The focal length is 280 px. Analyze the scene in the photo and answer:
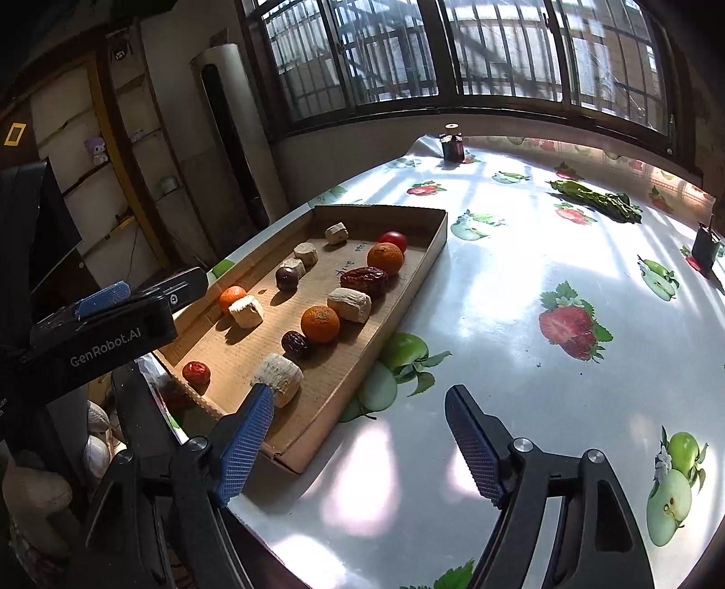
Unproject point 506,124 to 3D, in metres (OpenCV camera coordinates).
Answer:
(0.676, -0.855, 0.917)

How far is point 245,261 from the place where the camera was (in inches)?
12.53

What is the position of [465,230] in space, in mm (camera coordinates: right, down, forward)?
(137, -106, 328)

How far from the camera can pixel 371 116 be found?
1286 millimetres

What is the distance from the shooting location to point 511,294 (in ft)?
0.751

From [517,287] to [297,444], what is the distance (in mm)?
229

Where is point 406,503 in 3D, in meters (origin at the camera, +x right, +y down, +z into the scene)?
(0.027, 0.107, 0.128)

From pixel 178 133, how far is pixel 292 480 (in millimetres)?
2114

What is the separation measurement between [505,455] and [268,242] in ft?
1.135

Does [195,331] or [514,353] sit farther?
[195,331]

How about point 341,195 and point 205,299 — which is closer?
point 205,299

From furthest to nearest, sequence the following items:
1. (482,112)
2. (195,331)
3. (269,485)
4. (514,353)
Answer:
1. (482,112)
2. (195,331)
3. (514,353)
4. (269,485)

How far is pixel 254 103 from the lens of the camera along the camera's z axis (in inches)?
56.40

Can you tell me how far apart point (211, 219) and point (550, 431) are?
216.7cm

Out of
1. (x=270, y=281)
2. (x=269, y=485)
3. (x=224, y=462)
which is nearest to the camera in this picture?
(x=224, y=462)

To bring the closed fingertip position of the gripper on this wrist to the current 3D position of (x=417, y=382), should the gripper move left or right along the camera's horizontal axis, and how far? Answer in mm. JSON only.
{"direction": "right", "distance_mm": 40}

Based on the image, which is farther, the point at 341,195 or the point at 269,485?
the point at 341,195

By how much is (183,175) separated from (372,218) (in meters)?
1.857

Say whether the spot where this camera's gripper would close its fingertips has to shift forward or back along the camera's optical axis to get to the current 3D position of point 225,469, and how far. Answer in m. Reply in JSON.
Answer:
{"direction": "back", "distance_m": 0.064}

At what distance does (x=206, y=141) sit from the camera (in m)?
1.460

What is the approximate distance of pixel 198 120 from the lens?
1.342 meters

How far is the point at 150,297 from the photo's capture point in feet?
0.319

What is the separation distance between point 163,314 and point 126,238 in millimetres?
2069

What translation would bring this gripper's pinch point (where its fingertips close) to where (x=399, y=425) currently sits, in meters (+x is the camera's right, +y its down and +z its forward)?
(0.026, 0.036, 0.038)

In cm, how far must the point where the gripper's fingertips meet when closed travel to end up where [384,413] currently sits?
5.8

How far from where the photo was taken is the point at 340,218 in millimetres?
378

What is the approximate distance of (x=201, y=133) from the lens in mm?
1410
